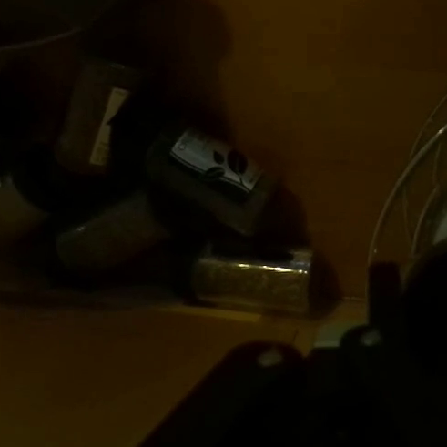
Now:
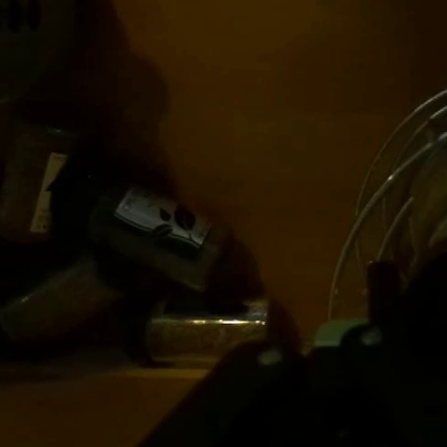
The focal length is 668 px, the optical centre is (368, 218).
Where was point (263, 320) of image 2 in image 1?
[306, 269]
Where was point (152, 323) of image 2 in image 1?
[199, 263]
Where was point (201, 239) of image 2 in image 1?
[251, 185]
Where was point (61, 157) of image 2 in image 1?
[123, 93]
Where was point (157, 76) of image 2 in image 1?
[220, 18]
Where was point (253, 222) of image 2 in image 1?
[304, 172]
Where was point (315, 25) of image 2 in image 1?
out of view
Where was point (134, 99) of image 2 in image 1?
[196, 41]
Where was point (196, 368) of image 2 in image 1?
[237, 310]
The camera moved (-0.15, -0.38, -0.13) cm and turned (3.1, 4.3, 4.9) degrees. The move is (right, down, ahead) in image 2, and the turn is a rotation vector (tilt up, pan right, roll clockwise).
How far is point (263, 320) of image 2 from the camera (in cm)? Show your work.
In image 1: (306, 269)
Lens distortion: small
With the camera's turn undone = (306, 269) rotated by (-3.1, -4.3, -4.9) degrees = (261, 314)
Disparity in y = 314 − 320 = -6 px, too small to triangulate
Depth ≈ 41.7 cm
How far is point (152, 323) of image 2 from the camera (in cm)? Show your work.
In image 1: (199, 263)
Lens distortion: small
With the camera's turn undone = (199, 263) rotated by (-3.1, -4.3, -4.9) degrees = (150, 318)
Disparity in y = 318 − 323 = -5 px, too small to triangulate
Depth ≈ 41.5 cm
